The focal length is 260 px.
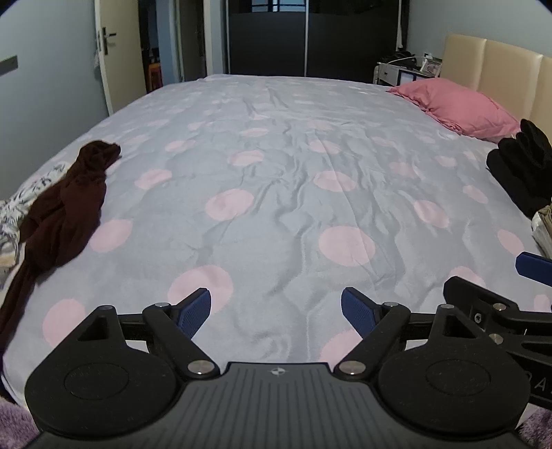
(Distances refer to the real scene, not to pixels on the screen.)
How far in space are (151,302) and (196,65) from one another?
4.275 meters

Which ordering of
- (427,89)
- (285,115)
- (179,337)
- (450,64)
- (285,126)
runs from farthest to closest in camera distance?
(450,64) > (427,89) > (285,115) > (285,126) > (179,337)

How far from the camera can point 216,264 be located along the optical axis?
11.73 inches

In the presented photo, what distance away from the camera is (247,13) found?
176.1cm

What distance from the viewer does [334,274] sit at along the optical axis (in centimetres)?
28.8

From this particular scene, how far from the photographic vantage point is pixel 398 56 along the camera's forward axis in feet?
5.262

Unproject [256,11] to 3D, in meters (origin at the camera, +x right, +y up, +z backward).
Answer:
(-0.201, 2.042, -1.750)

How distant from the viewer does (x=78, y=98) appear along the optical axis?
1292 mm

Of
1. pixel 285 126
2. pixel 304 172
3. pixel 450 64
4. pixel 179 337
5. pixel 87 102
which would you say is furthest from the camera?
pixel 87 102

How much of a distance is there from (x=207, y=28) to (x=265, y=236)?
2485 millimetres

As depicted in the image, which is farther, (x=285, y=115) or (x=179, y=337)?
(x=285, y=115)

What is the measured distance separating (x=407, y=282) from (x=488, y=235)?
21.7cm

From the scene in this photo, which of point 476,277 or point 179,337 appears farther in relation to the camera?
point 476,277

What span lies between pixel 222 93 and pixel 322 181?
0.729 meters

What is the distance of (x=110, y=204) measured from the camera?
1.261ft

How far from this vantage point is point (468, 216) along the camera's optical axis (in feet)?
1.202

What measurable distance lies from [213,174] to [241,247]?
18.2 centimetres

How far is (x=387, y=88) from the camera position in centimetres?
111.1

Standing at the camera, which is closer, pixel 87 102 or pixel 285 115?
pixel 285 115

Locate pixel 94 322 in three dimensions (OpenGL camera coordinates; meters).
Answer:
(-0.067, -0.033, -0.072)

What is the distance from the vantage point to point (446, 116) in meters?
0.804

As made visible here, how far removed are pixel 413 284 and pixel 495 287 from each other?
0.144m

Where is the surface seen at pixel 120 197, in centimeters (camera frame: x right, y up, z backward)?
(-28.2, 6.0, -39.8)
